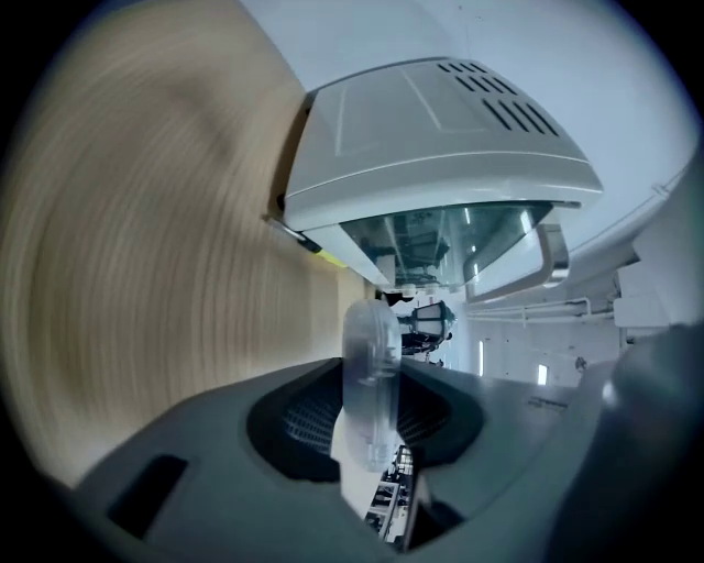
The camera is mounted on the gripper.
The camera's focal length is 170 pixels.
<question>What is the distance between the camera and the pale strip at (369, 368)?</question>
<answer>86 mm</answer>
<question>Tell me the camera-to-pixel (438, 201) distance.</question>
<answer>102 mm</answer>
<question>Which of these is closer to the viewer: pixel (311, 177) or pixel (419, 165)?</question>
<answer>pixel (419, 165)</answer>
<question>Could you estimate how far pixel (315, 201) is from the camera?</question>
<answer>109 mm</answer>
